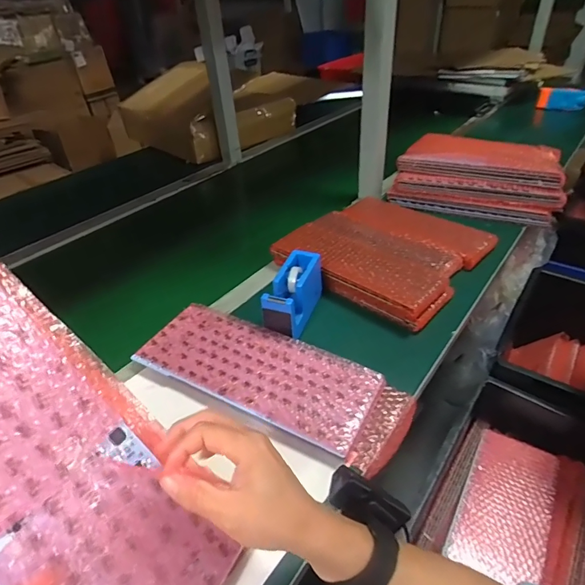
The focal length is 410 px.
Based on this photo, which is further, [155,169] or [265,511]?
[155,169]

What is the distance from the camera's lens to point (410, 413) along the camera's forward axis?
0.505m

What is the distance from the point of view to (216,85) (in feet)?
3.512

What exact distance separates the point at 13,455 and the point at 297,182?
64.22 inches

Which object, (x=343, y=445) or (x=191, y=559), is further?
(x=343, y=445)

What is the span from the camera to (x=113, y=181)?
1058mm

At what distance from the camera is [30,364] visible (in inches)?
11.66

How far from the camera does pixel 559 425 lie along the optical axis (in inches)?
29.83

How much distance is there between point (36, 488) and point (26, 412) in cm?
5.2

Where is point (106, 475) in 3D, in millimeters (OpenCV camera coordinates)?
(-137, 135, 304)

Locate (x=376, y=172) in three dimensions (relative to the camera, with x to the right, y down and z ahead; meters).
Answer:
(0.189, -0.270, 0.931)

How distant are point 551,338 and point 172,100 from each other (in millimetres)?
1304

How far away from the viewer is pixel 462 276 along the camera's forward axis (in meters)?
0.708

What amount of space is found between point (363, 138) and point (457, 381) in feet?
3.321

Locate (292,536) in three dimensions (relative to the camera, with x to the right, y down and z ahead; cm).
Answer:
(0.0, 16.6, 28.1)

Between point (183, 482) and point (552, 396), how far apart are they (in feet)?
2.555

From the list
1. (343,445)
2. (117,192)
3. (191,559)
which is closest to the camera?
(191,559)

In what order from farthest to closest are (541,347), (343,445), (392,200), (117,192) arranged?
(541,347), (117,192), (392,200), (343,445)

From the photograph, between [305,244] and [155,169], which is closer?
[305,244]

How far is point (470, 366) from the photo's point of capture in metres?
1.480

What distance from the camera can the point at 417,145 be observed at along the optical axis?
1022 mm

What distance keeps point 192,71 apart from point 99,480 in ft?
4.920

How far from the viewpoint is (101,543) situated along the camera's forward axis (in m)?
0.291
